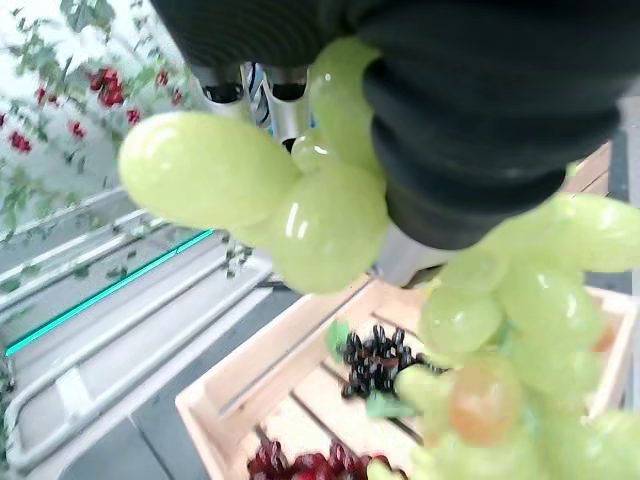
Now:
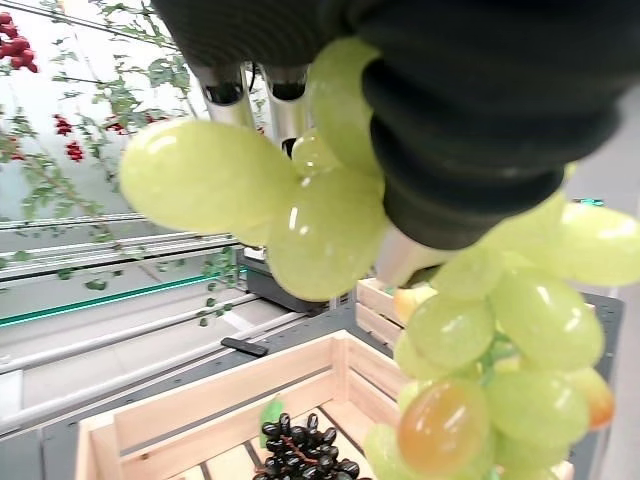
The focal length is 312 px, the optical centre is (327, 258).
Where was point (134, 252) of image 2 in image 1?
[138, 230]
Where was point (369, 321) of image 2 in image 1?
hidden
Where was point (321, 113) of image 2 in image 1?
moved
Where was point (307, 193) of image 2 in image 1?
moved
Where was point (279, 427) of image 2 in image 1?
[351, 346]
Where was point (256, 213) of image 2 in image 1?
moved
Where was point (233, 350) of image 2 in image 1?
[271, 289]
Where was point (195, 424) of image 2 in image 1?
[274, 364]
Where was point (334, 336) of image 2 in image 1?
hidden
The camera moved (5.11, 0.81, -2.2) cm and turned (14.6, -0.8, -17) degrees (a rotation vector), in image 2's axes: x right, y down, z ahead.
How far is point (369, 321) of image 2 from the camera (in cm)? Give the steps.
Same point in image 1: hidden, so can't triangulate
Depth by eye ≈ 79.4 cm
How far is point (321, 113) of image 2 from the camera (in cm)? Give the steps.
Same point in image 1: it moved, so can't triangulate
Depth by eye ≈ 7.7 cm
